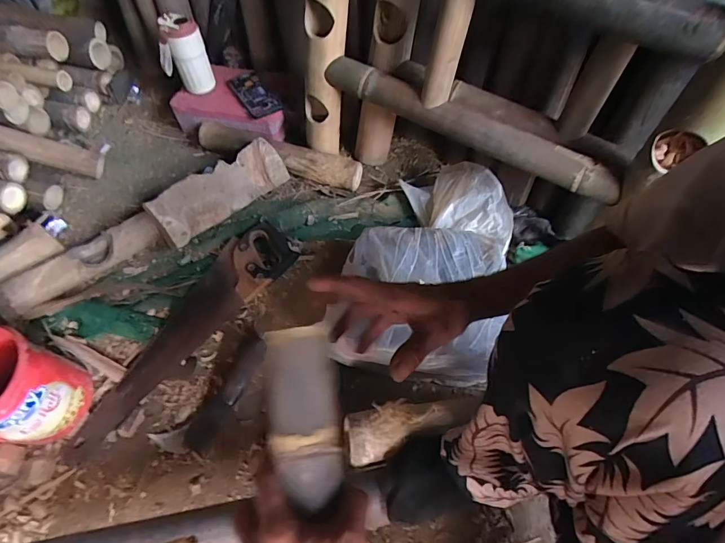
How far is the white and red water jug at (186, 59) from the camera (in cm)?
92.3
